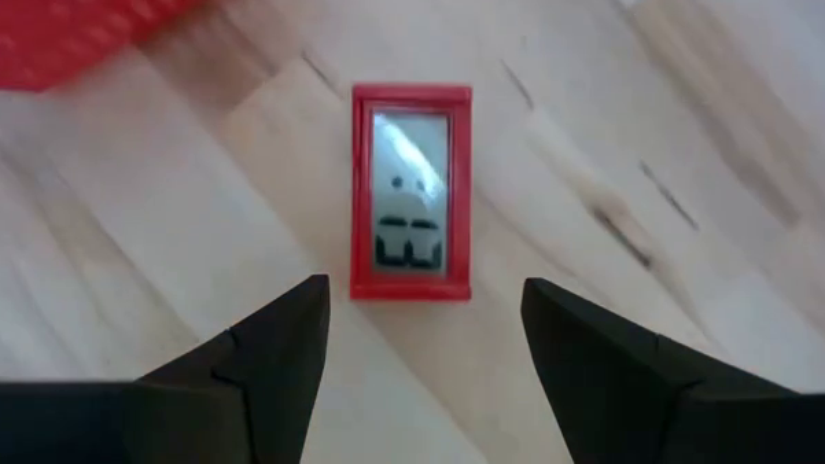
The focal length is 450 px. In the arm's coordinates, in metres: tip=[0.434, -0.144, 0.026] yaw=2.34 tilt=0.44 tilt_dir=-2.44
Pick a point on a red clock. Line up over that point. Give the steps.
Red clock: pixel (412, 191)
Spot straight below the gripper: (420, 288)
Offset right in the picture ≈ -0.003 m
Offset up in the picture ≈ 0.029 m
Picture right, in the arm's axes = (cos(yaw), sin(yaw)) = (cos(2.34), sin(2.34)) = (-0.696, 0.718)
Picture up, in the arm's axes = (-sin(yaw), cos(yaw)) = (-0.718, -0.696)
Move = offset right · picture right + offset up · picture up = -0.003 · (-0.696, 0.718) + 0.029 · (-0.718, -0.696) = (-0.019, -0.022) m
Target = tip + move = (0.434, -0.144) + (-0.019, -0.022) = (0.415, -0.166) m
Length of the move = √((-0.019)² + (-0.022)²) = 0.029 m
Already lined up (within 0.02 m)? 0.029 ≥ 0.02, so no
